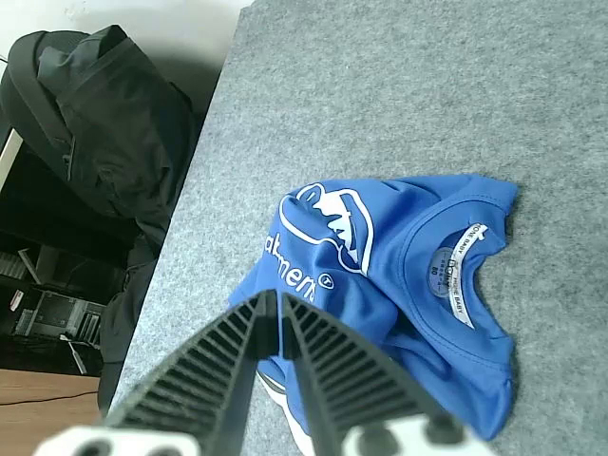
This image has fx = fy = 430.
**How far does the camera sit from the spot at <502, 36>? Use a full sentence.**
Along the camera's viewing axis, the spot at <502, 36> is 383mm out.

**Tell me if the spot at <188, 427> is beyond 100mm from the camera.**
No

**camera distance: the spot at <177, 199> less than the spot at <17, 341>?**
Yes

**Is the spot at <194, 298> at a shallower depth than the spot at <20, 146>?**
Yes

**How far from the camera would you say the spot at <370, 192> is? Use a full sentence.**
The image puts the spot at <370, 192> at a depth of 349mm.

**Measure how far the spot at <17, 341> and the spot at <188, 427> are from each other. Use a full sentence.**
The direct distance between the spot at <17, 341> and the spot at <188, 427> works out to 1506mm.

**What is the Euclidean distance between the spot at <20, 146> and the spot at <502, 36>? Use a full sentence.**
Between the spot at <20, 146> and the spot at <502, 36>, the distance is 895mm.

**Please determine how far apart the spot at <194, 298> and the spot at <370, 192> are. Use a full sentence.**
The estimated distance from the spot at <370, 192> to the spot at <194, 298> is 234mm.

